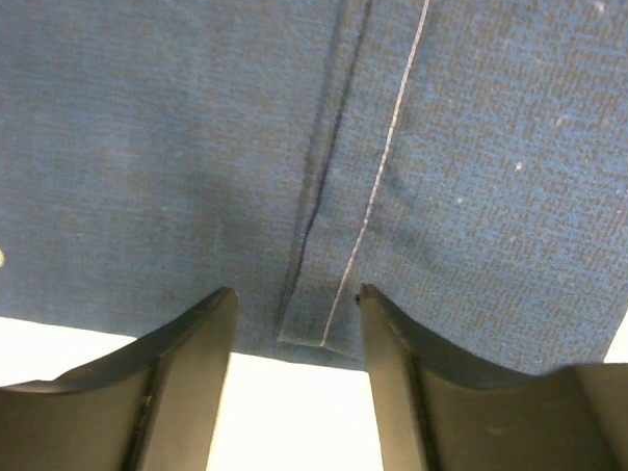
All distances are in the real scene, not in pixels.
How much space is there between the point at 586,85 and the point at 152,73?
0.15 metres

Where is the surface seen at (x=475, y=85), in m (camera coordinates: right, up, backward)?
(0.057, 0.053, -0.145)

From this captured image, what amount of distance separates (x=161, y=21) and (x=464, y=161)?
0.393 feet

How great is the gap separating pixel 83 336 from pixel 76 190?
0.210 ft

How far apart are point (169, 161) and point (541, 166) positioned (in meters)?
0.14

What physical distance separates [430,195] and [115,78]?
0.13m

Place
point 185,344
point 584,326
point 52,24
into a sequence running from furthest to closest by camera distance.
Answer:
1. point 584,326
2. point 52,24
3. point 185,344

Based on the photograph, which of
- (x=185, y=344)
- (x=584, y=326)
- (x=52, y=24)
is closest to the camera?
(x=185, y=344)

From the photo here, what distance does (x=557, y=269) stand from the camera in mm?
162

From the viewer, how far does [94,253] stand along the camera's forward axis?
16.9 centimetres

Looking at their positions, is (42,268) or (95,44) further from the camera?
(42,268)

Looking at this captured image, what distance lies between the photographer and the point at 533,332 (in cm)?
16.9

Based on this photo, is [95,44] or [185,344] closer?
[185,344]

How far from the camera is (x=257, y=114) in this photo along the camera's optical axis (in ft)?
0.50

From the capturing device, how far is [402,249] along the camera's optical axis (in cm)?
16.3

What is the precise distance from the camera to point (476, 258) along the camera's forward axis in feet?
0.53

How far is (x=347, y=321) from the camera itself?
169 millimetres

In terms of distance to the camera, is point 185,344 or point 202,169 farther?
point 202,169

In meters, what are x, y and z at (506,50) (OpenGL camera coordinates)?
(0.066, 0.064, -0.141)

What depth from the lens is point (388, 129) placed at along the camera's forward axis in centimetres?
15.0

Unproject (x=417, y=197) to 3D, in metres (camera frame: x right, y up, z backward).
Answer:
(0.039, 0.015, -0.157)

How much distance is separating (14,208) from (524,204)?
202 millimetres

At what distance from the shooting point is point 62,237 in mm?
167
